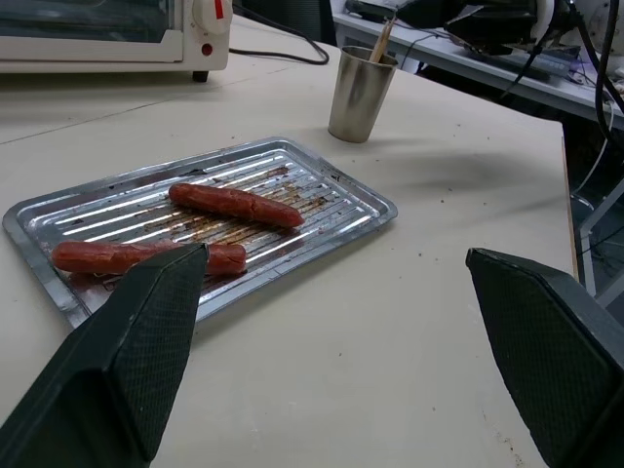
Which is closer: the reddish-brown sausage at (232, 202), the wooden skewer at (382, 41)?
The reddish-brown sausage
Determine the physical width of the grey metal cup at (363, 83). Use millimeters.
50 millimeters
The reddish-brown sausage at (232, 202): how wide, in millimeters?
18 millimeters
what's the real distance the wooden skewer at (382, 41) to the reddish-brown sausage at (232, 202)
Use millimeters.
244 millimeters
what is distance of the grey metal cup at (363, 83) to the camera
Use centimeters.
37.6 centimeters
